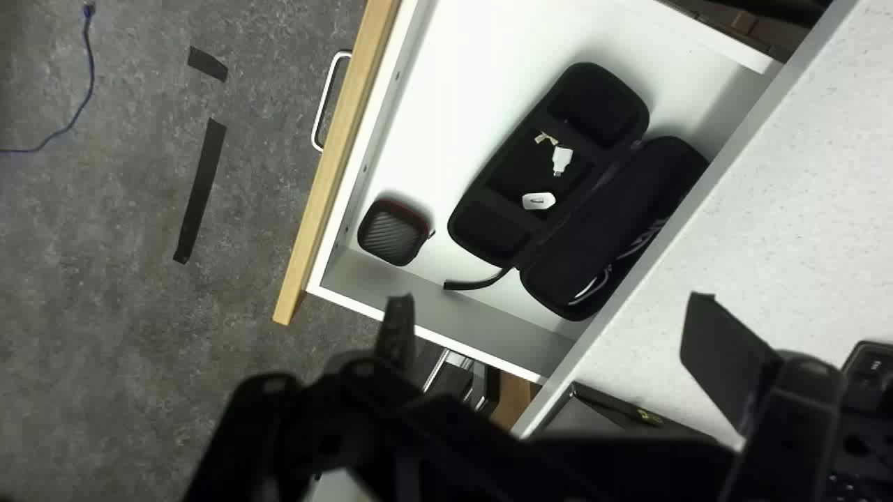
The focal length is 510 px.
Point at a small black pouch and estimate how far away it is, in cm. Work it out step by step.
Position in the image: (395, 232)
Opposite edges: (365, 214), (423, 245)
Span in the image = √((423 − 365)² + (245 − 214)²) = 66 px
Real span ≈ 7.5 cm
Distance from the camera = focal length × real span ÷ span in the image = 510 × 7.5 ÷ 66 = 58.0 cm
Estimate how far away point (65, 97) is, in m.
1.342
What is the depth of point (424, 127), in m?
0.549
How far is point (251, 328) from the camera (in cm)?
163.8
